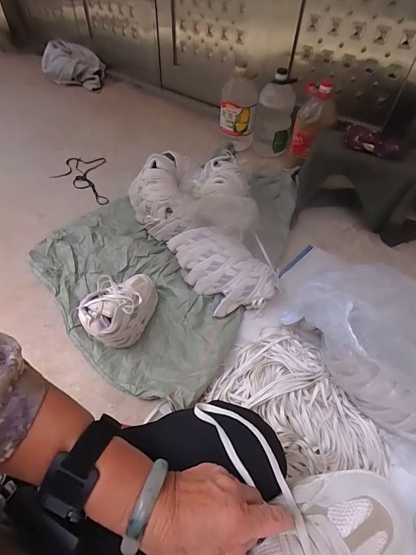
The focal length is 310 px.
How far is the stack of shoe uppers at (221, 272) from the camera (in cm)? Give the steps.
Edges: (190, 229), (258, 310)
Actual size ~ 31.9 cm
Size in pixels = sqrt((258 - 190)**2 + (310 - 229)**2) = 106 px
Distance from the camera = focal length * actual size / size in pixels = 310 * 31.9 / 106 = 93.3 cm
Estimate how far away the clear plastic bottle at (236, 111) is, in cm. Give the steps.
Edges: (244, 60), (236, 151)
Actual size ~ 41.3 cm
Size in pixels = sqrt((244 - 236)**2 + (151 - 60)**2) = 91 px
Distance from the camera = focal length * actual size / size in pixels = 310 * 41.3 / 91 = 140.7 cm
